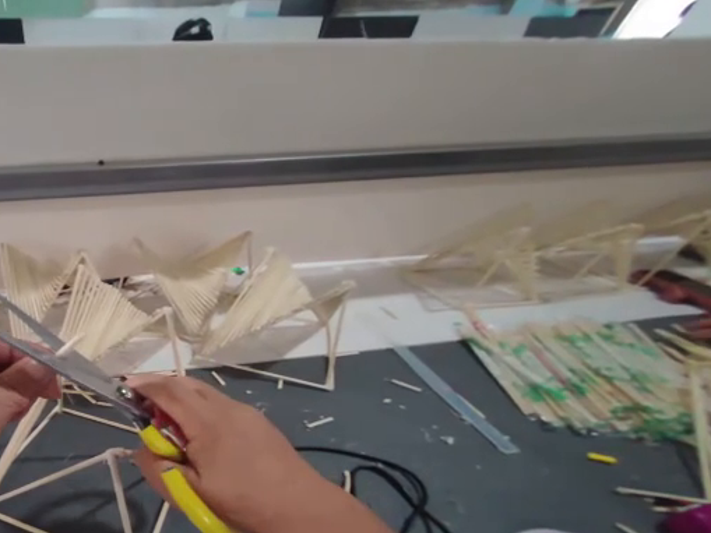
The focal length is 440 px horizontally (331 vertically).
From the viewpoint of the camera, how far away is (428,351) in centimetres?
69.5

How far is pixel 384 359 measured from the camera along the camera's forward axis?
653mm

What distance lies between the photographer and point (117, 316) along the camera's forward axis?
1.465 feet

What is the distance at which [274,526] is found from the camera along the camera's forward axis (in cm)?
19.7

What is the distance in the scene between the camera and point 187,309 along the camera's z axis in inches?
22.71

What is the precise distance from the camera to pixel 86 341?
1.361ft

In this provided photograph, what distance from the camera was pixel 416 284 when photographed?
2.919ft

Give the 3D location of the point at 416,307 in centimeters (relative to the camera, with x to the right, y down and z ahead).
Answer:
(8.6, 8.5, 81.2)

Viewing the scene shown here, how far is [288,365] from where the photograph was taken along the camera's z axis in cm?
57.8

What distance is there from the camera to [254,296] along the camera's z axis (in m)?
0.551
